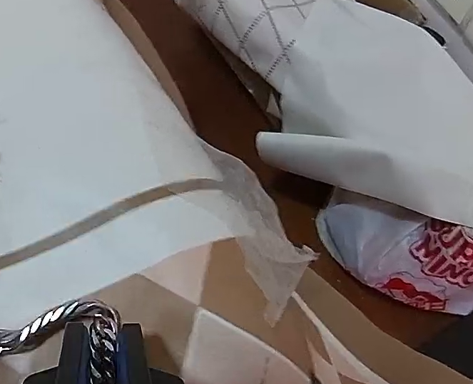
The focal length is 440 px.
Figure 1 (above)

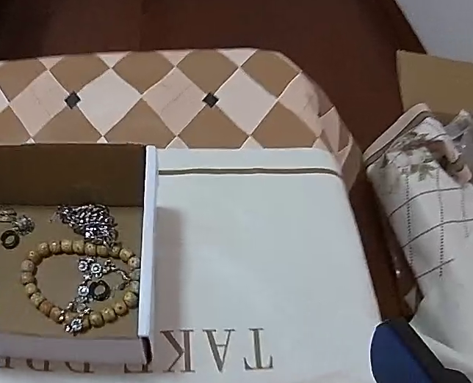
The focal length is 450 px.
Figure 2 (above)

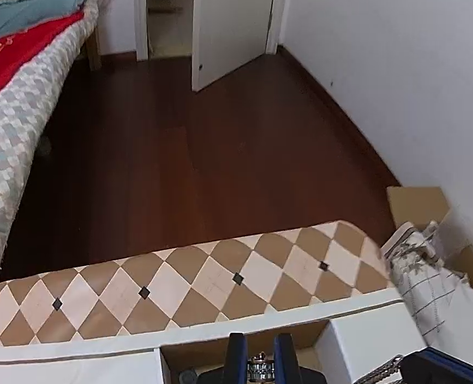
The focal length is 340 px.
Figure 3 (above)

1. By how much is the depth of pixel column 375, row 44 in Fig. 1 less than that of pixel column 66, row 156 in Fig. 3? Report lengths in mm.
734 mm
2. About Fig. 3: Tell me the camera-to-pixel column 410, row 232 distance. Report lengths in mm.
Roughly 804 mm
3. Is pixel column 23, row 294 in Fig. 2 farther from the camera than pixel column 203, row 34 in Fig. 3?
No
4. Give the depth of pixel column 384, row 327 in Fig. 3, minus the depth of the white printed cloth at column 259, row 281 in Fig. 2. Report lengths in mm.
67 mm
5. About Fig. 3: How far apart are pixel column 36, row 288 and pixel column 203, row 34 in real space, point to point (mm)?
Roughly 1465 mm
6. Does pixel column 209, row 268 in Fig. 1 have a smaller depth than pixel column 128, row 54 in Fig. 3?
Yes
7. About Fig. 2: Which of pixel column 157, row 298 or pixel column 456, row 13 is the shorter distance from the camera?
Pixel column 157, row 298
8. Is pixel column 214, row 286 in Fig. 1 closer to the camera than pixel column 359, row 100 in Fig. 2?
Yes
